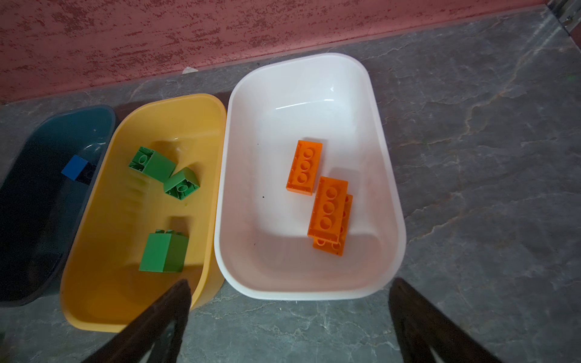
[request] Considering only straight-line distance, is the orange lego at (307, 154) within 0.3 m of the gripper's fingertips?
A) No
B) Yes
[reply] B)
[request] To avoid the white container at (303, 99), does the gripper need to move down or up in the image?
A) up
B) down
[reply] B)
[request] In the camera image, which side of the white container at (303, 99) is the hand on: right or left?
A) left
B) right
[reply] A)
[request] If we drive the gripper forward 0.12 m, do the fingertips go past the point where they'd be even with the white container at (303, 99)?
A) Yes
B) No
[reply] B)
